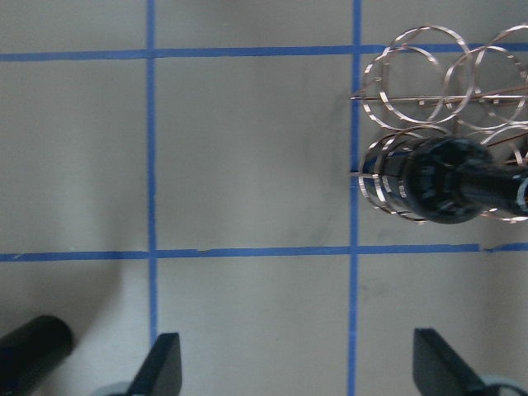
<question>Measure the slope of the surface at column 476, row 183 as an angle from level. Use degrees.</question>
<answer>88°.</answer>
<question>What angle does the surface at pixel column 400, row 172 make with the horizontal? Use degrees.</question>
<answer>89°.</answer>
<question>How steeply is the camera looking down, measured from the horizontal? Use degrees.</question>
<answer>86°.</answer>
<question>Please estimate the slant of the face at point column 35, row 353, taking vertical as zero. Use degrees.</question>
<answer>1°.</answer>
